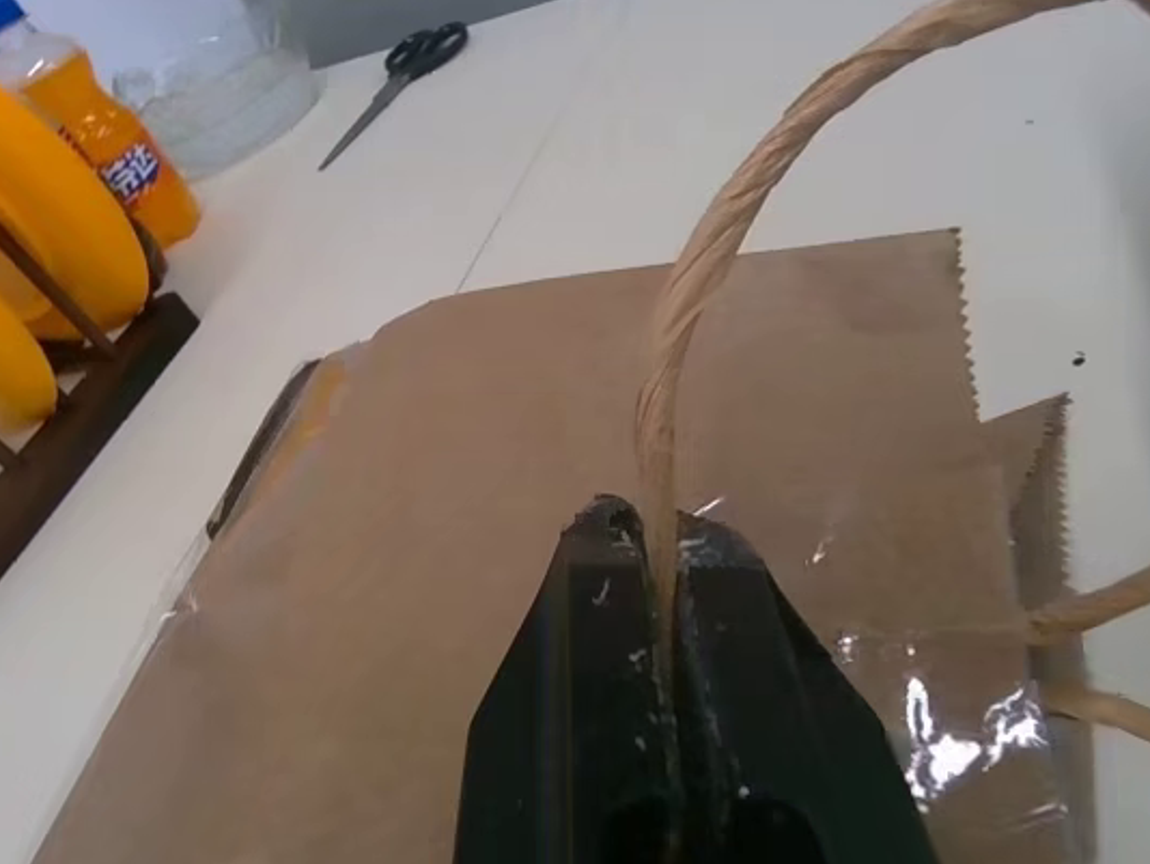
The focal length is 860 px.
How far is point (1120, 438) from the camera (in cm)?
20.6
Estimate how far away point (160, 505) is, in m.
0.344
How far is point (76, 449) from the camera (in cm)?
38.4
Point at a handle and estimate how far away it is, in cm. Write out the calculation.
Pixel: (425, 50)
Endpoints: (386, 70), (467, 30)
Span in the image = √((467 − 386)² + (70 − 30)²) = 90 px
Physical span ≈ 6.6 cm
Depth = focal length × physical span / span in the image = 860 × 6.6 / 90 = 63.1 cm
